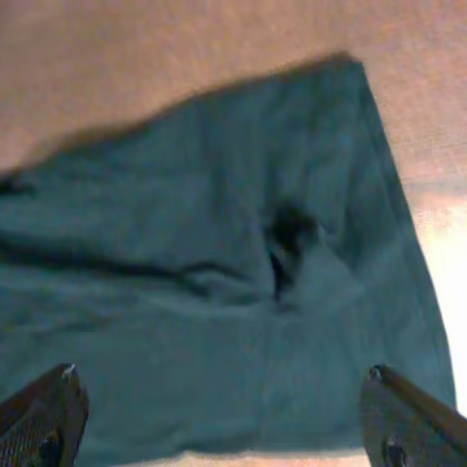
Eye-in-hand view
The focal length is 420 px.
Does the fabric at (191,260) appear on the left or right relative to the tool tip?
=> left
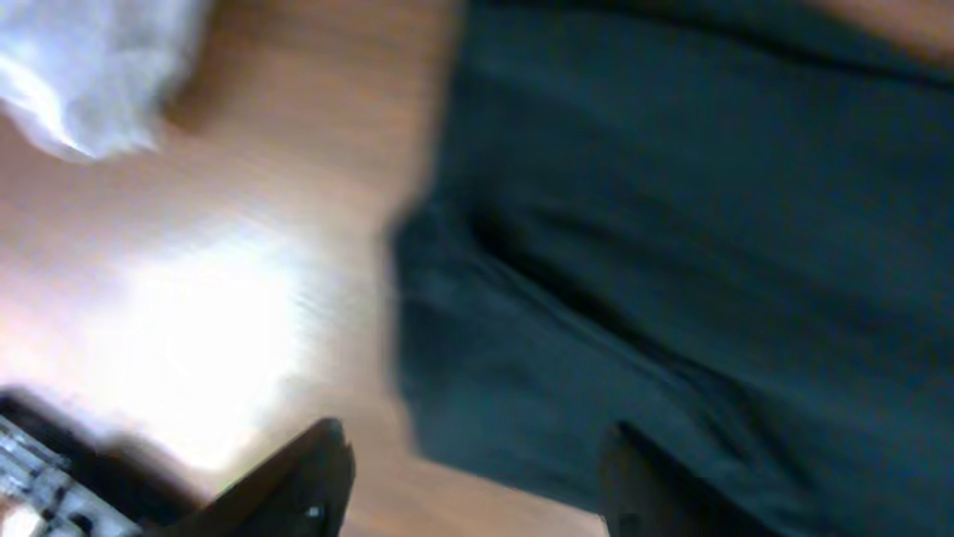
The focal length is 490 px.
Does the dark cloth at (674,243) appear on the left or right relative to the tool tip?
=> right
